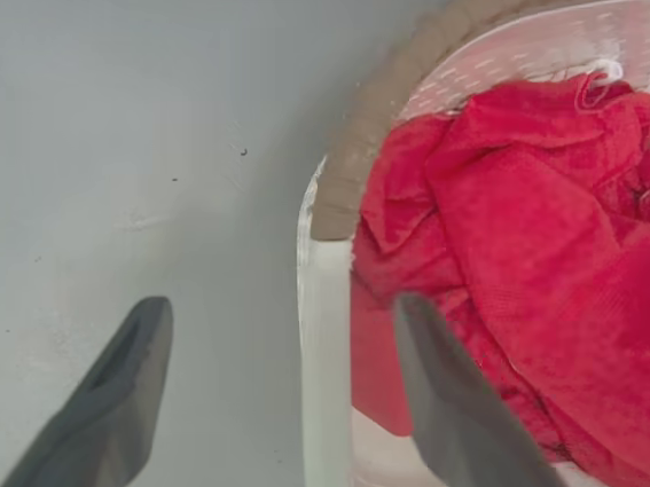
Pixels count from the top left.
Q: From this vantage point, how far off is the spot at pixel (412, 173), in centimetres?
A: Approx. 27.4 centimeters.
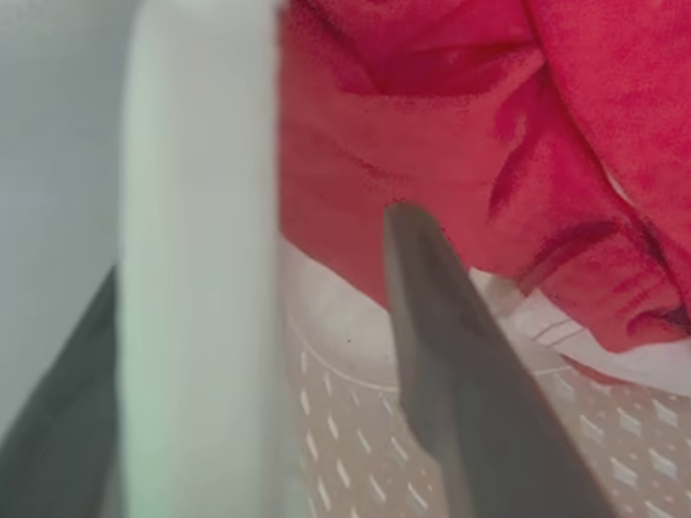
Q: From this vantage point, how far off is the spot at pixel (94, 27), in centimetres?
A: Approx. 20.6 centimeters.
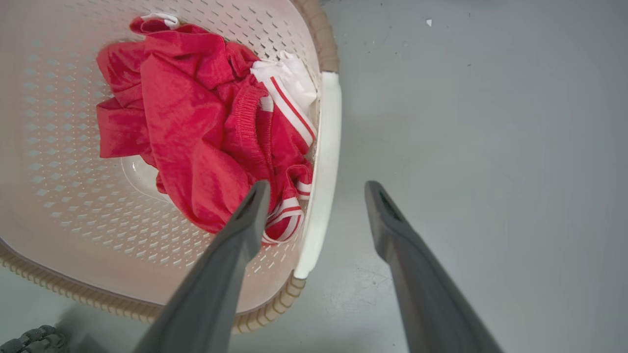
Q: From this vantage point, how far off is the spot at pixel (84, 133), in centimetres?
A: Approx. 28.8 centimeters.
